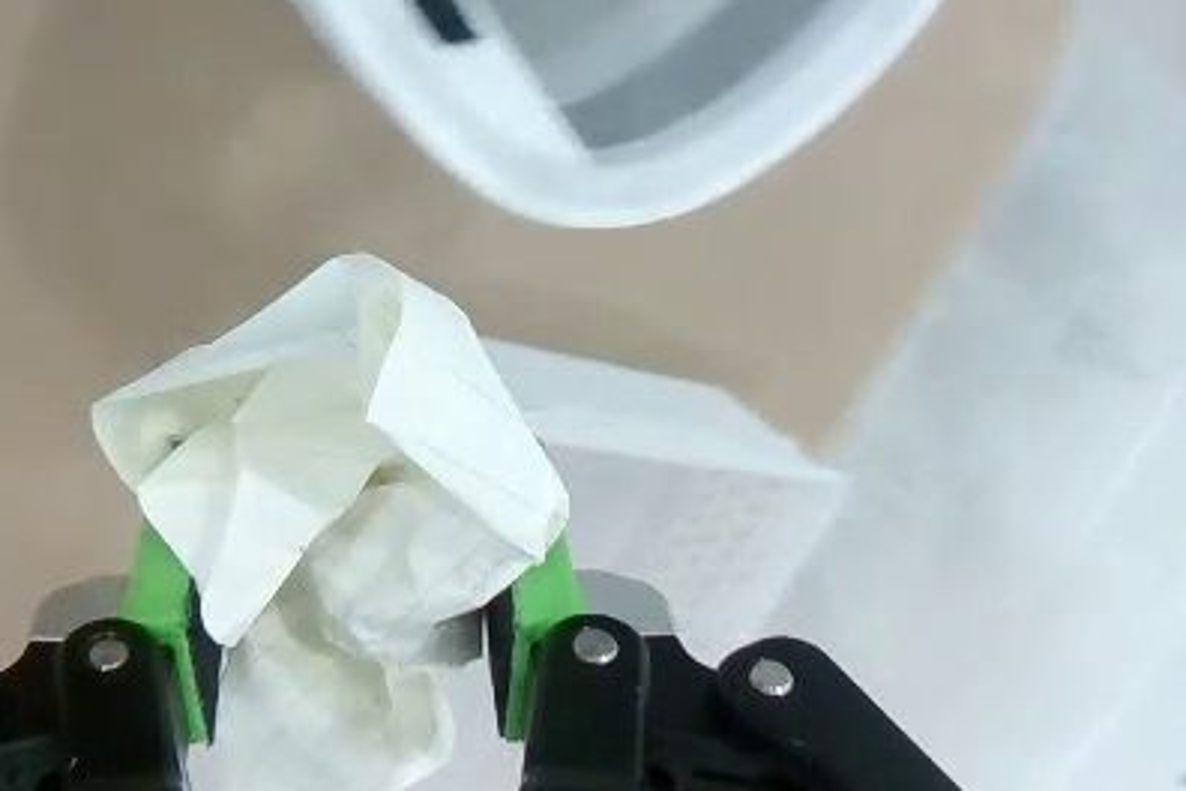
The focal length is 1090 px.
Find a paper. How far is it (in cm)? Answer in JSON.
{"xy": [327, 447], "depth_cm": 11.6}
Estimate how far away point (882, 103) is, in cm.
39.1
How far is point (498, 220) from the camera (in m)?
0.35
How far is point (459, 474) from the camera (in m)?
0.12
